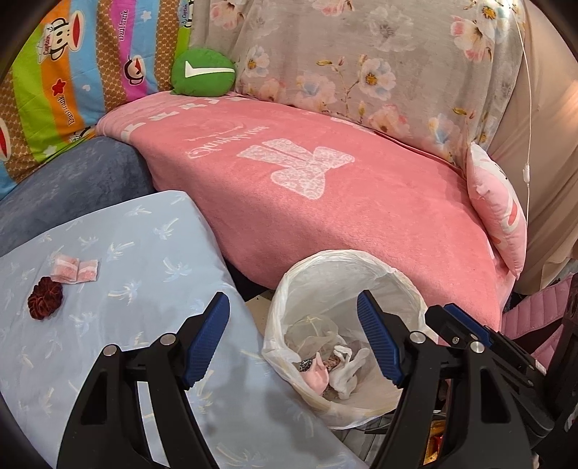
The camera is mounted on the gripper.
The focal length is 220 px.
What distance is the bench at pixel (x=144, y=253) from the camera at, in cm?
28.8
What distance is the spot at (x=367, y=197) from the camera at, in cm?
44.2
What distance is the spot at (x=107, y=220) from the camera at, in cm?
31.0
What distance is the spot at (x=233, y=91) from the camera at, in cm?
101.0
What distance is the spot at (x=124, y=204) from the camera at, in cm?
35.0
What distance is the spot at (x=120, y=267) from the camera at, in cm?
25.7
